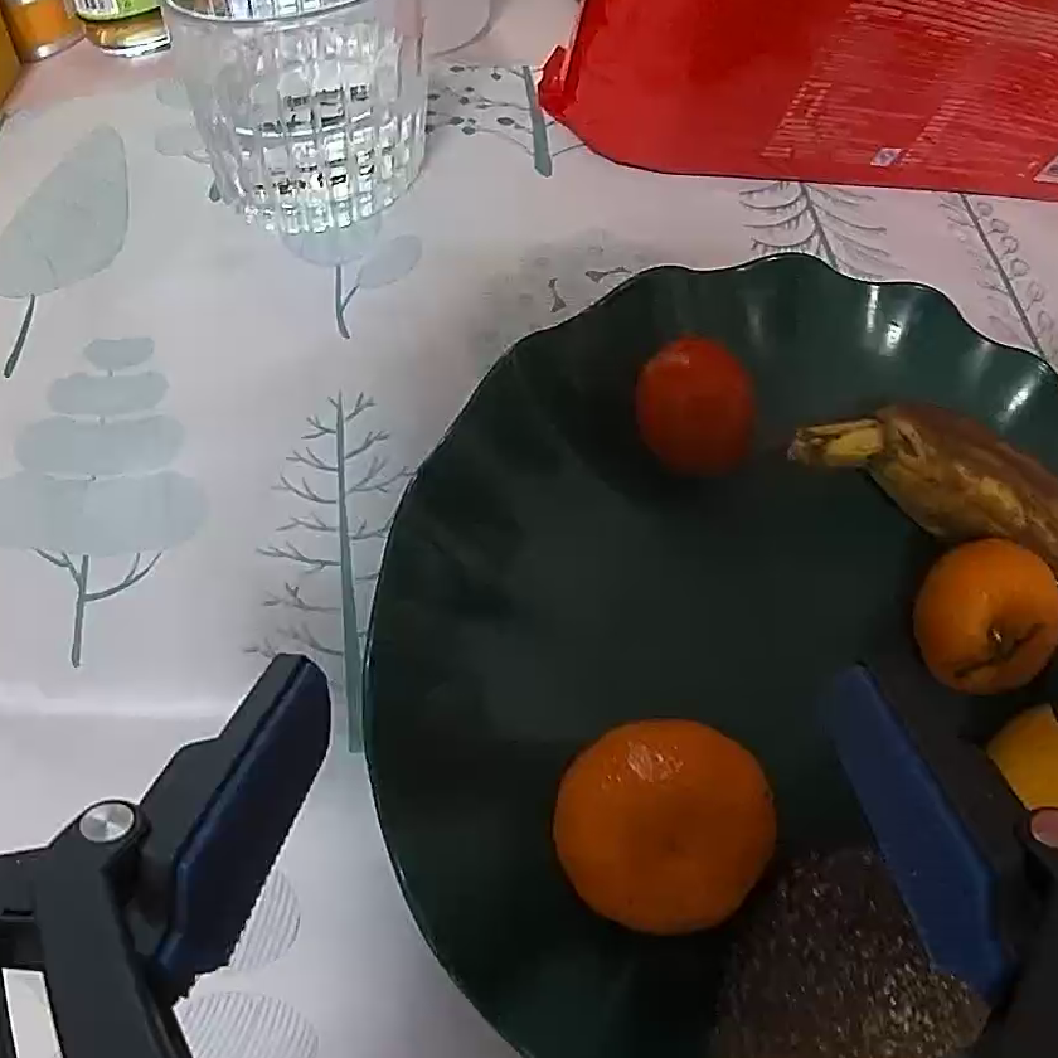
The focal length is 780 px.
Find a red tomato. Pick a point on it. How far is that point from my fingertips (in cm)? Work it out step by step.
Where the fingertips would meet: at (572, 666), depth ~ 13.1 cm
Red tomato: at (695, 406), depth ~ 18.5 cm
Forward = object depth - fingertip depth = 18.5 - 13.1 = 5.4 cm
Right of the fingertips ~ 3.0 cm
Down from the fingertips ~ -4.9 cm
Straight-line distance = sqrt(forward**2 + right**2 + down**2) = sqrt(5.4**2 + 3.0**2 + (-4.9)**2) = 7.9 cm
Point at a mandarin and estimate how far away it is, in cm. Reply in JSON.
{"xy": [664, 828], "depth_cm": 13.7}
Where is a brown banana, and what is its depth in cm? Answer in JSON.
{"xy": [995, 519], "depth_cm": 18.5}
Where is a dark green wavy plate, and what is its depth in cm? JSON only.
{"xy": [580, 595], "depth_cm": 18.8}
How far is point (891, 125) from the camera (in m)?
0.24
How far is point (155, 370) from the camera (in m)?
0.21
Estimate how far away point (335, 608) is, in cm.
18.6
